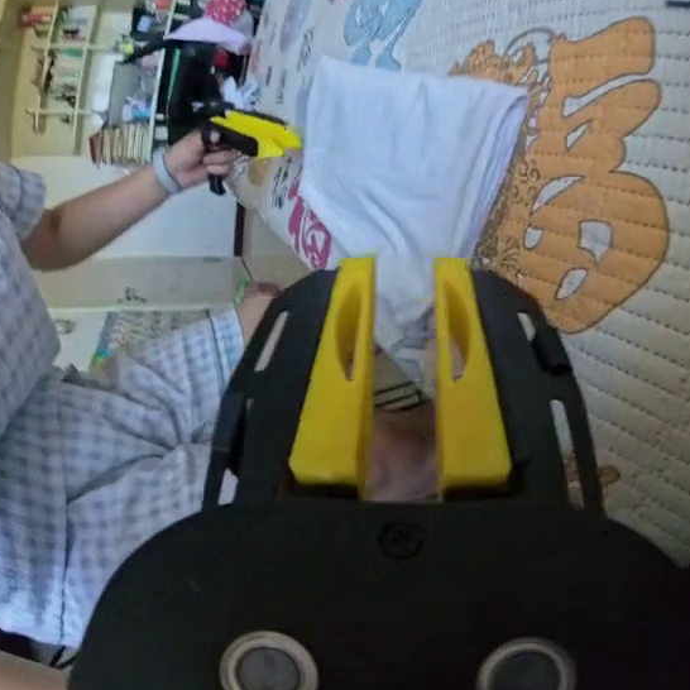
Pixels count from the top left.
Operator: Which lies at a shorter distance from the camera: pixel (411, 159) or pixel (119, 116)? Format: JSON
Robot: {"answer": "pixel (411, 159)"}
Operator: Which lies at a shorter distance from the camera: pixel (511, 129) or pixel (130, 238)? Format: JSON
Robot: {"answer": "pixel (511, 129)"}
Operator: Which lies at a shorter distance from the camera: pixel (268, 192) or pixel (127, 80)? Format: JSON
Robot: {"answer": "pixel (268, 192)"}
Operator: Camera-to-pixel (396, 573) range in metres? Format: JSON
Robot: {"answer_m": 0.048}
